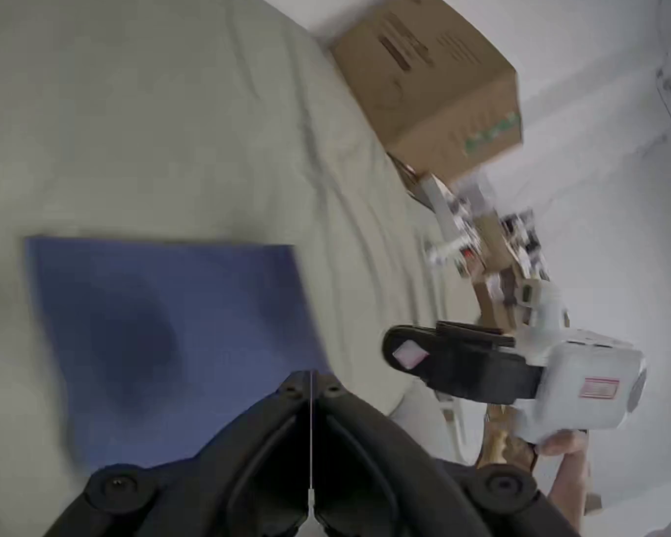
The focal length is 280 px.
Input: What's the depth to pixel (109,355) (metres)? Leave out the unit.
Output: 0.13
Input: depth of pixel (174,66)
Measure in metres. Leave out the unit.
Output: 0.26
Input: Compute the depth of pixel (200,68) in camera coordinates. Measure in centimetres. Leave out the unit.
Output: 30
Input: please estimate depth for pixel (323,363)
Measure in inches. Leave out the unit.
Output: 11
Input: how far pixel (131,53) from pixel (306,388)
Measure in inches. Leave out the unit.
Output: 16
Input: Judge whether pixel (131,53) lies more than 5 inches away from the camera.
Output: Yes.
